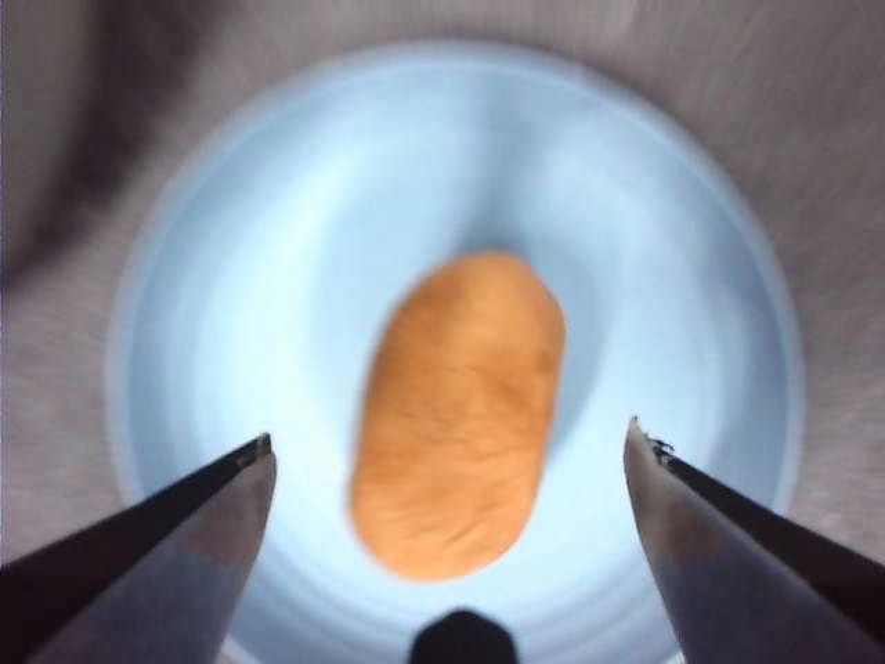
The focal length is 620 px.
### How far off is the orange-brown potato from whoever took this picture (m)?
0.149 m

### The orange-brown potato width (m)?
0.047 m

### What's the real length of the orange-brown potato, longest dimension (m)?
0.087 m

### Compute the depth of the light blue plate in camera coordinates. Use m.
0.194 m

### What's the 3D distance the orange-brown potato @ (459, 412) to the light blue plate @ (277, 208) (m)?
0.092 m

